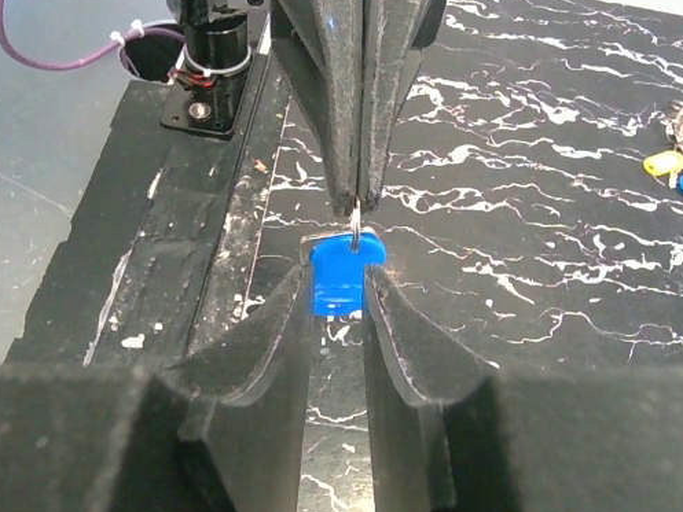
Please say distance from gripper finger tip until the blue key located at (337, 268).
0.4 cm
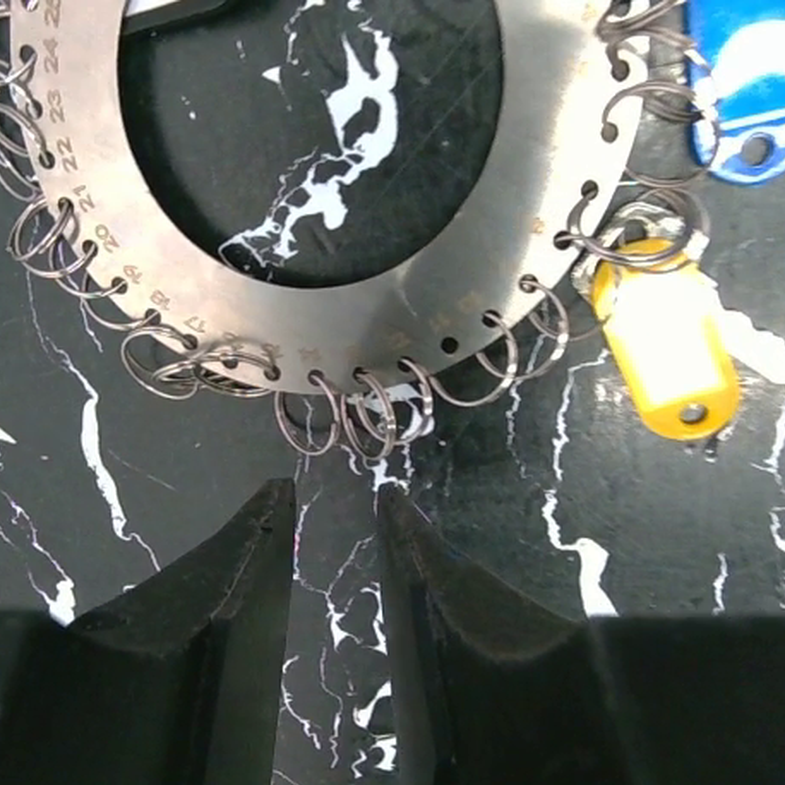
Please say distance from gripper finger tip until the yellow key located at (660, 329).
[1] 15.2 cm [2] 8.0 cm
[2] 8.0 cm
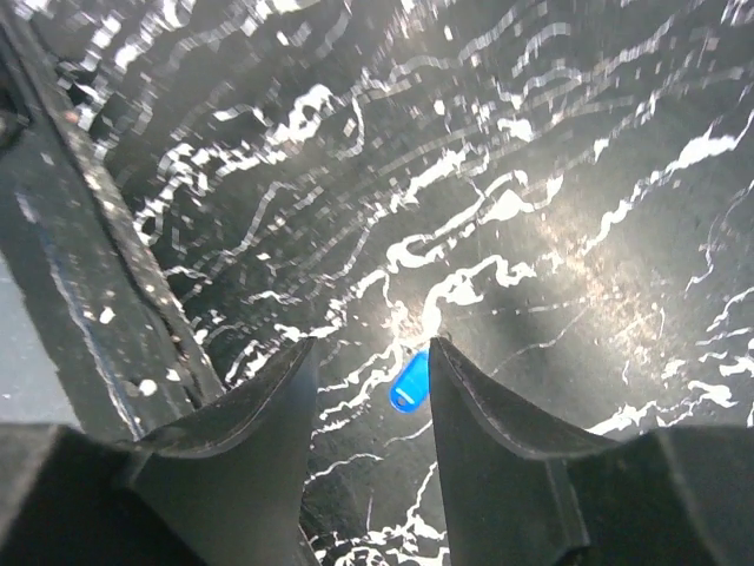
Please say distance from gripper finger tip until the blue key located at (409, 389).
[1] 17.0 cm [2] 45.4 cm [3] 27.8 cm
[1] 17.0 cm
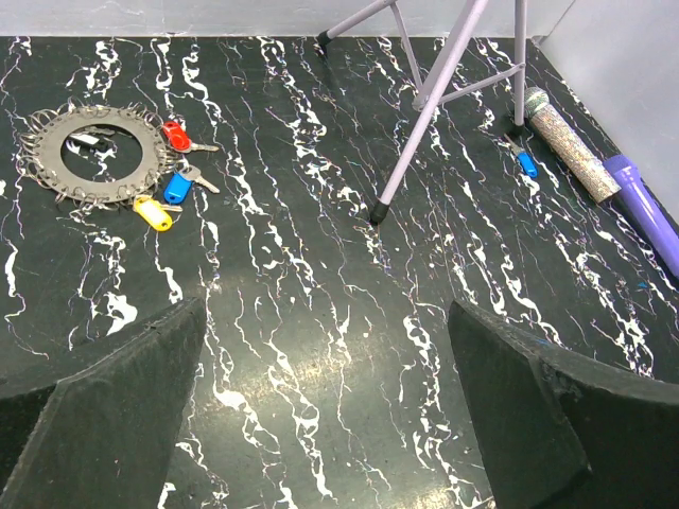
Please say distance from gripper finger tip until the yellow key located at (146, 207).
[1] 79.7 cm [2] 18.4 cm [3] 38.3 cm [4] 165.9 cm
[3] 38.3 cm
